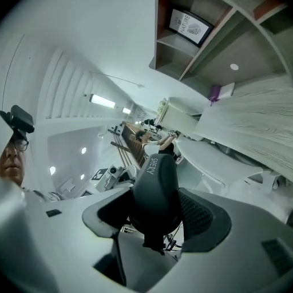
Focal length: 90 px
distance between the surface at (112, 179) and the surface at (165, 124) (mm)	1157
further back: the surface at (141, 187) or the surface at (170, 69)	surface at (170, 69)
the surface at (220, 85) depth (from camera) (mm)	464
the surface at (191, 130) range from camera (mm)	1241
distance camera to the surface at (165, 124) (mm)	1246
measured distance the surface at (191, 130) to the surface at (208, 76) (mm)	868
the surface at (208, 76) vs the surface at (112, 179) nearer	surface at (112, 179)
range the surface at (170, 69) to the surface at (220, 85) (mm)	428
